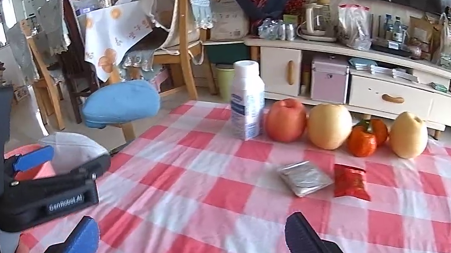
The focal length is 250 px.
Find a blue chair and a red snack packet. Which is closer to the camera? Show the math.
Blue chair: at (122, 103), depth ≈ 78.3 cm
Red snack packet: at (352, 182), depth ≈ 28.1 cm
Comparison: 28.1 < 78.3
Closer to the camera: red snack packet
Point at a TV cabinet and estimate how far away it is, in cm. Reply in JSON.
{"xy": [377, 79], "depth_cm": 104.8}
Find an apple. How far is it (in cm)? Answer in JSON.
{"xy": [286, 120], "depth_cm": 38.9}
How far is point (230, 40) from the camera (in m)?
1.471
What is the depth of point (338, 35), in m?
1.121
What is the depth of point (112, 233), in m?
0.296
